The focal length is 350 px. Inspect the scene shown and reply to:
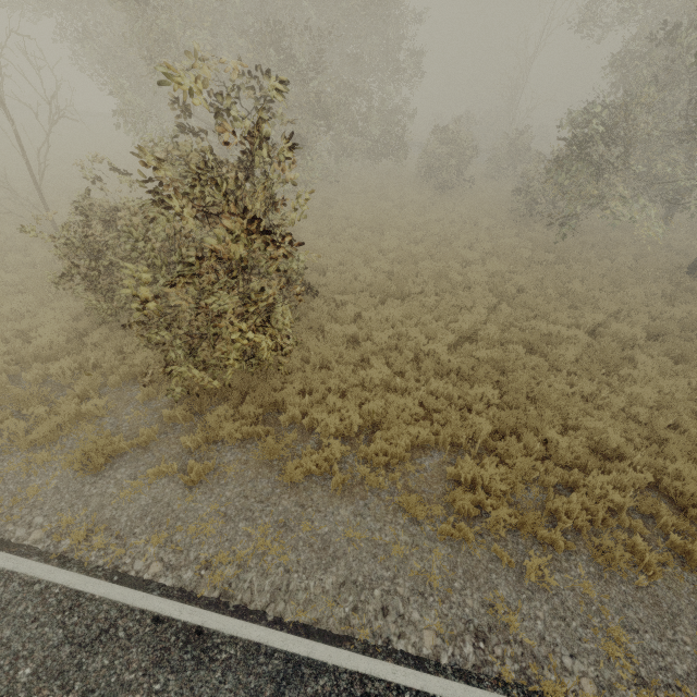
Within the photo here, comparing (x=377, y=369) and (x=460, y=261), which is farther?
(x=460, y=261)

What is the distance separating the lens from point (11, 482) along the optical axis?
596cm

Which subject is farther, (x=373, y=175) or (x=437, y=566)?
(x=373, y=175)

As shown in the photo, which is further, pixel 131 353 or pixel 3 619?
pixel 131 353

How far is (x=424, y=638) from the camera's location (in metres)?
4.65

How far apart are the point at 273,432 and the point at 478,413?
4561 millimetres

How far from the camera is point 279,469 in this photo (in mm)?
6465

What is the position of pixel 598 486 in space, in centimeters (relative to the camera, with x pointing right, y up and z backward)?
(443, -244, -618)

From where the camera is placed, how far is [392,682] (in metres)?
4.21

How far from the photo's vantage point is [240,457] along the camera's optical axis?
6.61 m

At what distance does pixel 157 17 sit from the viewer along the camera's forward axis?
1034cm

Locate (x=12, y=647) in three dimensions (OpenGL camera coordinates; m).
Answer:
(-4.05, -3.61, -4.20)

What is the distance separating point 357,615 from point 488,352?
6.48 m

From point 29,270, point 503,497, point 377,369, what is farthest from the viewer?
point 29,270

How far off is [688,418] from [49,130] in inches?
782

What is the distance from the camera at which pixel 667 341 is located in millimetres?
10523

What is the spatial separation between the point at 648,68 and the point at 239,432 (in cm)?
1847

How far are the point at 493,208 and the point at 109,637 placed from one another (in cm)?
2141

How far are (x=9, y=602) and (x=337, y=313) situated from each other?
27.3ft

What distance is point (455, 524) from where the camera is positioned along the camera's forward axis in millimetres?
5828

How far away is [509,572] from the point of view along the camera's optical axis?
5379mm

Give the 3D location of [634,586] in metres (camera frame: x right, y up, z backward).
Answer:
(4.38, -3.64, -5.34)

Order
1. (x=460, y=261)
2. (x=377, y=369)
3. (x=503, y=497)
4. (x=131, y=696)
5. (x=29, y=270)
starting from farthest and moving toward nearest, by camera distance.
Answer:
(x=460, y=261), (x=29, y=270), (x=377, y=369), (x=503, y=497), (x=131, y=696)
